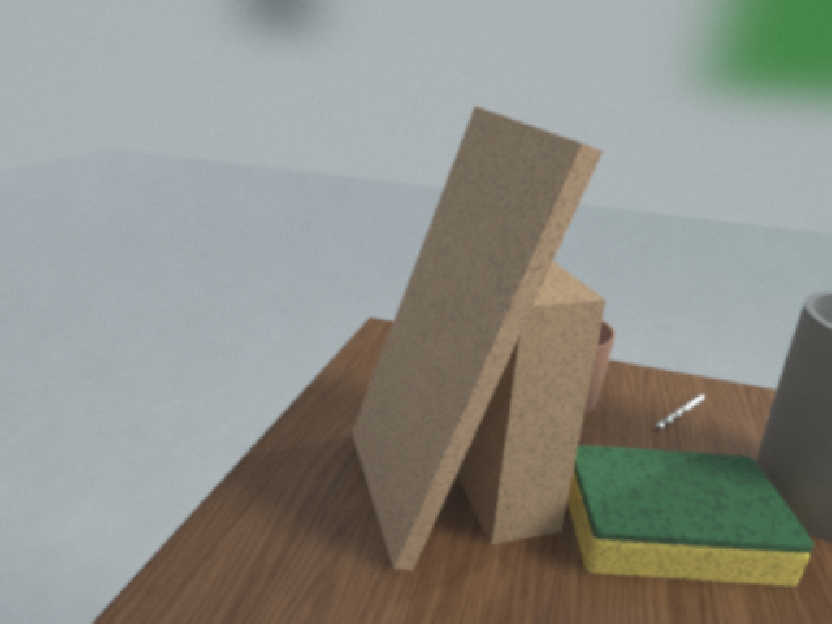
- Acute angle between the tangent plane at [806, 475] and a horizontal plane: 87 deg
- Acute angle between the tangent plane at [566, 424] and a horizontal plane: 90 deg
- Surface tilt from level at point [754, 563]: 89 deg
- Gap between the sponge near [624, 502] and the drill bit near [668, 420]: 5.6 cm
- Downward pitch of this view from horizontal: 25 deg
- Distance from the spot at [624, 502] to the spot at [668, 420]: 12.8 cm
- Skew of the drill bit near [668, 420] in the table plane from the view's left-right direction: 41 deg
